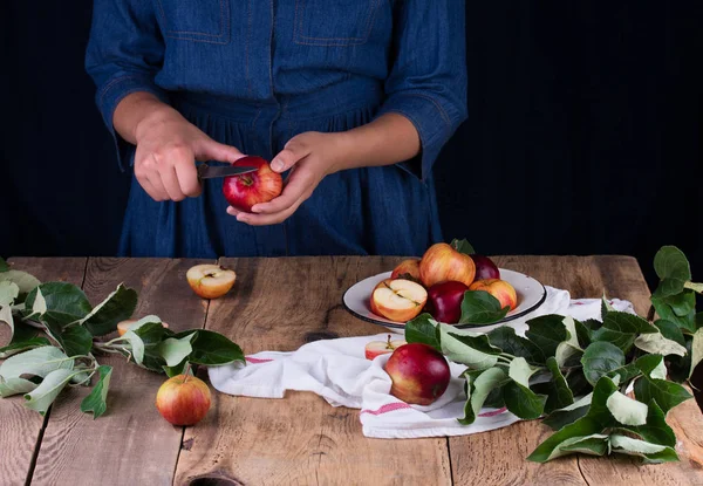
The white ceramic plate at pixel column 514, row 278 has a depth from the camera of 207 cm.
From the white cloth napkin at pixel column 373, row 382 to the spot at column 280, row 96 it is 70 cm.
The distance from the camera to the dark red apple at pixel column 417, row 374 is 177 cm.
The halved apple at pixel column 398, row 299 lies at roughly 196 cm from the camera.
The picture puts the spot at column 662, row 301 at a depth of 191 cm.
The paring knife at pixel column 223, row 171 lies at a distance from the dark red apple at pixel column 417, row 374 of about 47 cm.
